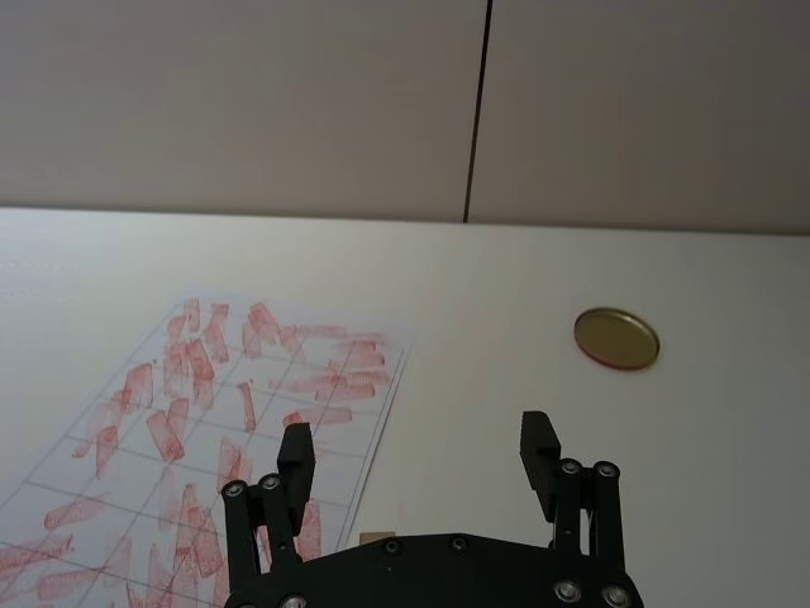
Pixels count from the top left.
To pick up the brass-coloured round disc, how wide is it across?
roughly 6.5 cm
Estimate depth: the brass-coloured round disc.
roughly 38.6 cm
